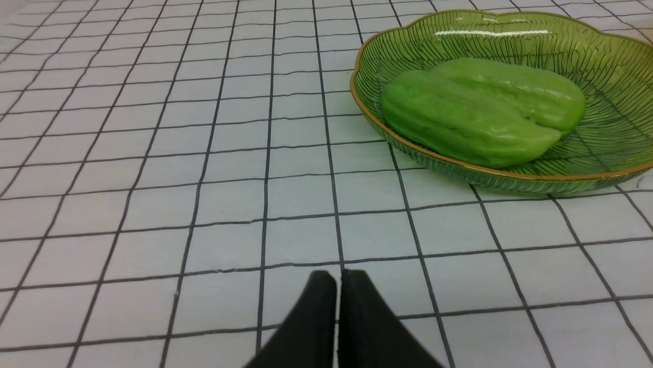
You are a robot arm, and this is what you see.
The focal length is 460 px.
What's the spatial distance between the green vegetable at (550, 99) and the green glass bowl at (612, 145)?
6.6cm
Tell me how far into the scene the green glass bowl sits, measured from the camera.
34.5cm
